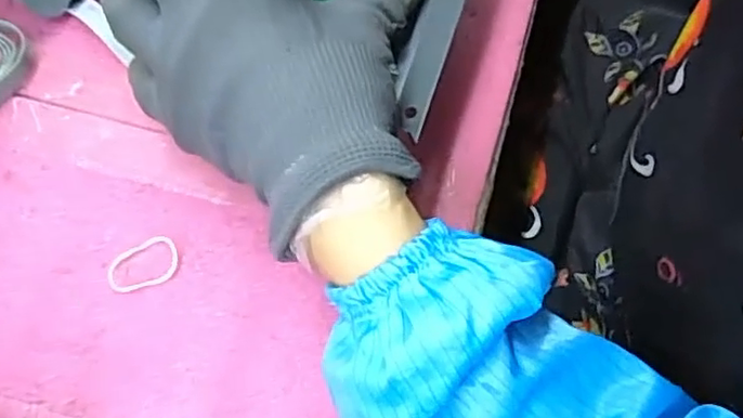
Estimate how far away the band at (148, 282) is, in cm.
32.6
